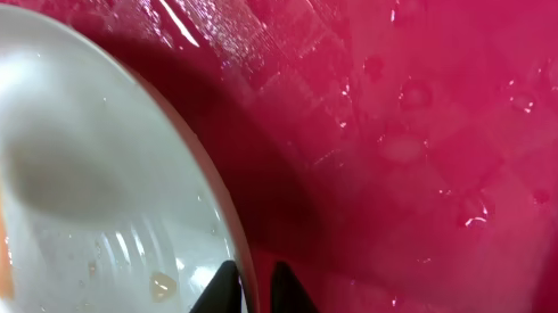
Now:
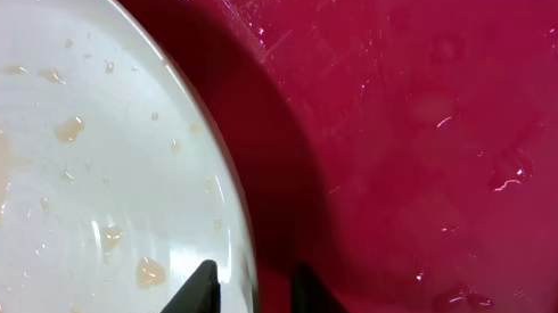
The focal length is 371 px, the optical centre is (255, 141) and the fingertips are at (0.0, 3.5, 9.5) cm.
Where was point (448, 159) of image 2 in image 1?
[418, 195]
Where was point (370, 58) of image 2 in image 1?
[347, 102]
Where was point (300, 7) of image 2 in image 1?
[284, 53]
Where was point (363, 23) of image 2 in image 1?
[341, 70]
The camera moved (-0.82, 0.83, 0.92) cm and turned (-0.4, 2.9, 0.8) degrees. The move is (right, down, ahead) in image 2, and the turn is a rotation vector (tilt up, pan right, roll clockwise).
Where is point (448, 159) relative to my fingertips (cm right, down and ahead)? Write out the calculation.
In image 1: (418, 195)
Lens distortion: small
Without the rotation = (418, 195) rotated by (0.4, -2.9, -0.8) degrees = (397, 189)
Parallax in x = 397 - 448 = -51 px
Pixels from centre = 397 - 255 = 142 px
Depth = (focal length * move right - pixels from centre * move ahead) / parallax = (371 * (-0.82) - 142 * 0.92) / (-51) = (-304.22 - 130.64) / (-51) = -434.86 / (-51) = 8.5 cm
Right of the camera = (x - centre x) * depth / focal length = (448 - 255) * 8.5 / 371 = 4.4 cm
Down from the camera = (y - centre y) * depth / focal length = (159 - 141) * 8.5 / 371 = 0.4 cm
Offset = (right, down, depth) - fingertips = (4.4, 0.4, 8.5) - (0.0, 3.5, 9.5) = (4.4, -3.1, -1.0) cm
Between the fingers? no
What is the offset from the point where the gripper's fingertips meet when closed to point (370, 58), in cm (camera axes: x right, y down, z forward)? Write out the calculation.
In image 1: (347, 102)
Lens distortion: small
Without the rotation = (347, 102) rotated by (0.4, -2.9, -0.8) degrees = (327, 99)
Parallax in x = 327 - 370 = -43 px
Pixels from centre = 327 - 255 = 72 px
Depth = (focal length * move right - pixels from centre * move ahead) / parallax = (371 * (-0.82) - 72 * 0.92) / (-43) = (-304.22 - 66.24) / (-43) = -370.46 / (-43) = 8.6 cm
Right of the camera = (x - centre x) * depth / focal length = (370 - 255) * 8.6 / 371 = 2.7 cm
Down from the camera = (y - centre y) * depth / focal length = (58 - 141) * 8.6 / 371 = -1.9 cm
Offset = (right, down, depth) - fingertips = (2.7, -1.9, 8.6) - (0.0, 3.5, 9.5) = (2.7, -5.4, -0.9) cm
Between the fingers? no
